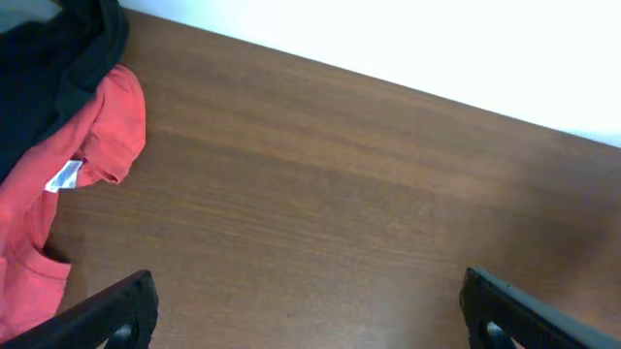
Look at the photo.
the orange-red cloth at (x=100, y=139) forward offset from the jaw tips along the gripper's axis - 23 cm
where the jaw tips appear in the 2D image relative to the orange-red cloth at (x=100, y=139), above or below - Below
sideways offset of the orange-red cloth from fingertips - Left 21 cm
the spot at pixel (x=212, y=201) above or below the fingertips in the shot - Above
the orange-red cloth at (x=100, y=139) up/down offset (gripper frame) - Down 3 cm
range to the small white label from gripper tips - 33 cm
